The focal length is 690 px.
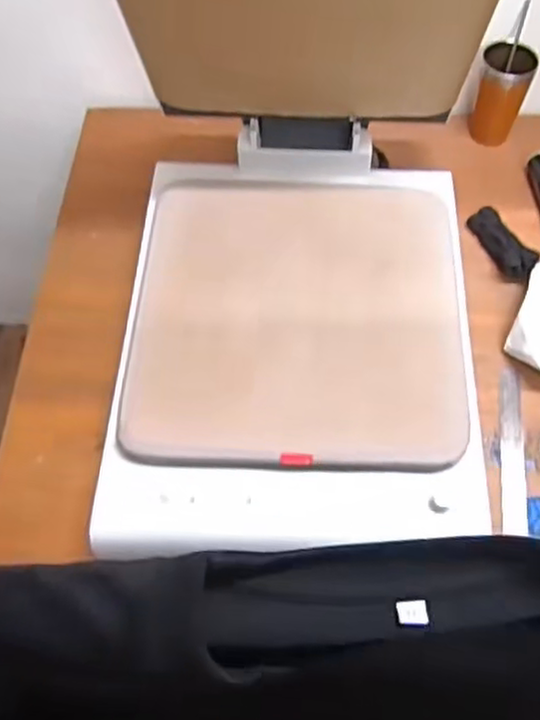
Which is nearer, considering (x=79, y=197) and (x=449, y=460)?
(x=449, y=460)

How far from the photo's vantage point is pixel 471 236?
3.300ft

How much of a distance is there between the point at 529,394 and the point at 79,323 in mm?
601

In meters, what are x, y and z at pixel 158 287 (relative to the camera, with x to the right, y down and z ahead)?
(-0.132, -0.089, 0.847)

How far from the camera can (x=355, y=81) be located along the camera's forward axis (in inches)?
34.23

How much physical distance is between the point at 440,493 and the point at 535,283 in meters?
0.349

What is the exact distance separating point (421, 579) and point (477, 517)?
0.478m

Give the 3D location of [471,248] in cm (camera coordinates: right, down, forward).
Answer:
(29.9, -16.5, 100.0)

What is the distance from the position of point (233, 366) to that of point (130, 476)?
0.166m

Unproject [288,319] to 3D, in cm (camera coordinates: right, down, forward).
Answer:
(2.4, -5.0, 84.6)

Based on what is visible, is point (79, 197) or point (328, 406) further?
point (79, 197)

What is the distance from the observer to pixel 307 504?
2.456 ft

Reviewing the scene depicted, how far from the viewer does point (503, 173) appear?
1149 millimetres

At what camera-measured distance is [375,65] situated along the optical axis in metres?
0.832

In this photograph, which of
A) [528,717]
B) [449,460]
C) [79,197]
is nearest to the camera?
[528,717]

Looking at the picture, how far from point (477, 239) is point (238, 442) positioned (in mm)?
487

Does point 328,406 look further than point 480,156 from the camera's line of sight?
No

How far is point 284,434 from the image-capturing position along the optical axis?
778mm

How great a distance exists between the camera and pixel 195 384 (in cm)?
79.9

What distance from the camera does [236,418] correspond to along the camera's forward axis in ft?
2.578

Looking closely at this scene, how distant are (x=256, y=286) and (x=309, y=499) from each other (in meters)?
0.271

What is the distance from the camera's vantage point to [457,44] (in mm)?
778

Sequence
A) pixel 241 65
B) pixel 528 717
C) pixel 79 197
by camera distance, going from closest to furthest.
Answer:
pixel 528 717, pixel 241 65, pixel 79 197
